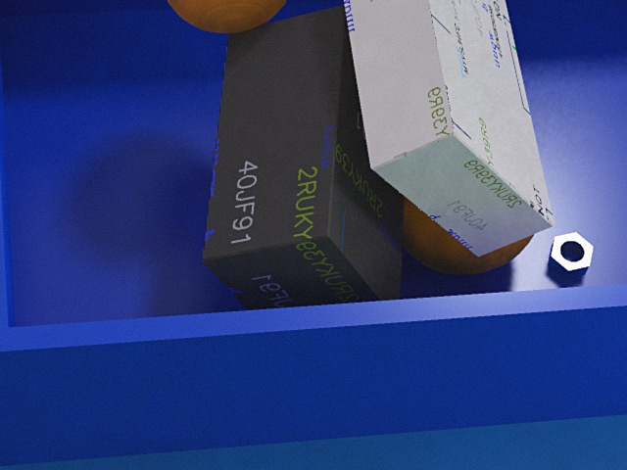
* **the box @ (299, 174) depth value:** 0.769 meters
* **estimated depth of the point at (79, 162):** 0.896 meters
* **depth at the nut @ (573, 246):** 0.894 meters
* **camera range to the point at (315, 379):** 0.777 meters
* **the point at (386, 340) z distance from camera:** 0.751 meters
